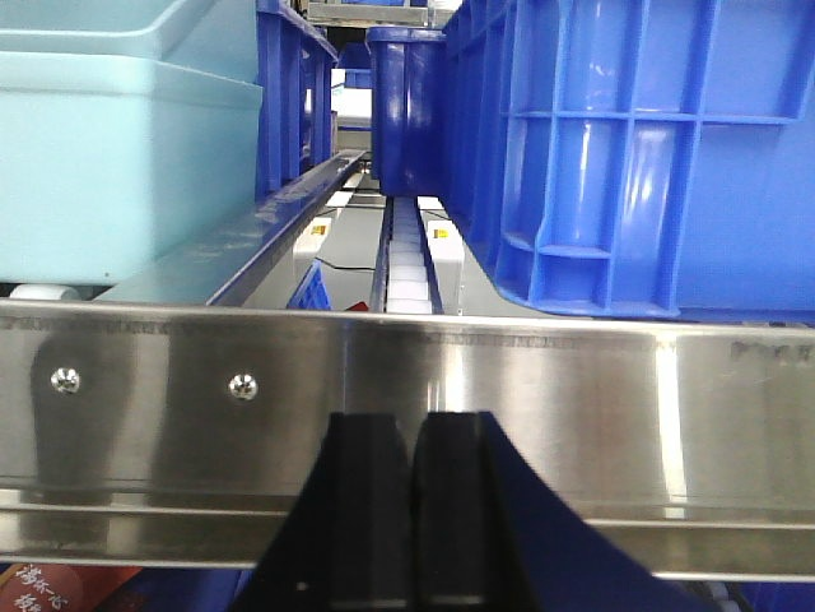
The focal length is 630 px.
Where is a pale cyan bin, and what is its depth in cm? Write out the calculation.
Pixel: (129, 152)
Opposite edges: (125, 276), (131, 57)
Size in pixels = sqrt((131 - 125)^2 + (276 - 57)^2) = 219 px
Actual size: about 9.6 cm
Depth = focal length * actual size / size in pixels = 630 * 9.6 / 219 = 27.6 cm
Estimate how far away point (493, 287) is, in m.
0.312
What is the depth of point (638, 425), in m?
0.214
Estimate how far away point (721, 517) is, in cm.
21.8
